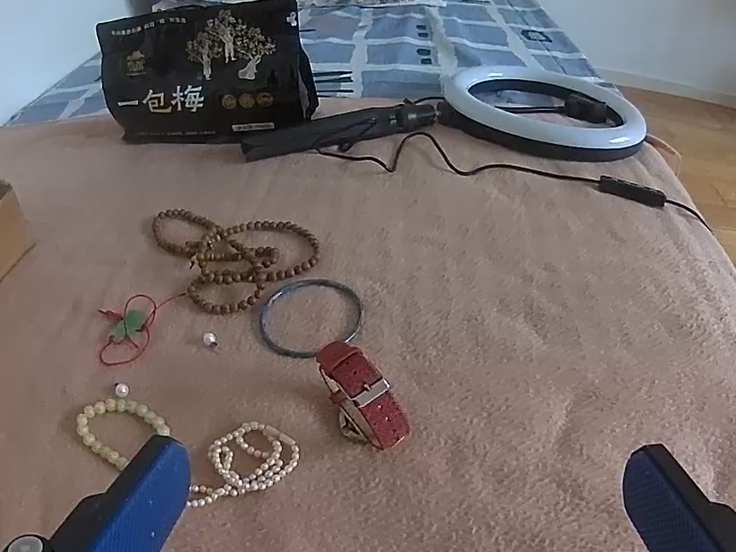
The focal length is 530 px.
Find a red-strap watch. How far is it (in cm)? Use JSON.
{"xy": [371, 412], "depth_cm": 24.5}
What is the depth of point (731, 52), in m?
1.481
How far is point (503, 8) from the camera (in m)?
1.131
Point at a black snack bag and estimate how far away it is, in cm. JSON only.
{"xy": [182, 74], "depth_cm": 48.6}
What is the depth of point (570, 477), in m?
0.265
